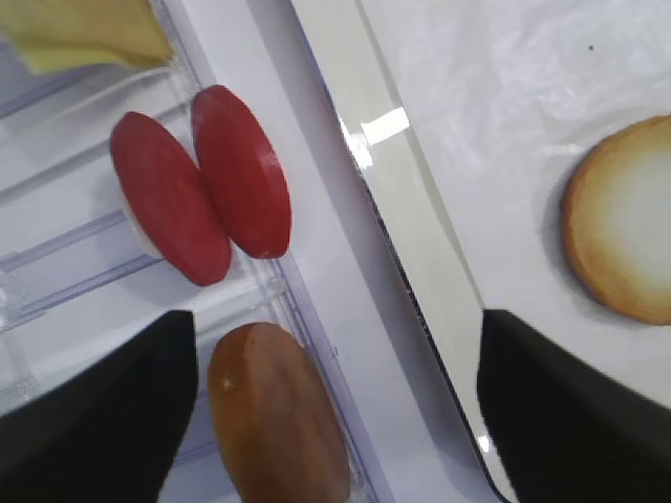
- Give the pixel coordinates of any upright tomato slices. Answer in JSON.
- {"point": [204, 188]}
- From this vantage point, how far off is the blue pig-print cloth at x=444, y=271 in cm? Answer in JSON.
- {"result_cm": null}
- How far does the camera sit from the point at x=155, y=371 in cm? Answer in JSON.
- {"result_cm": 9.6}
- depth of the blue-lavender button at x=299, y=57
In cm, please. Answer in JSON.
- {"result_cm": null}
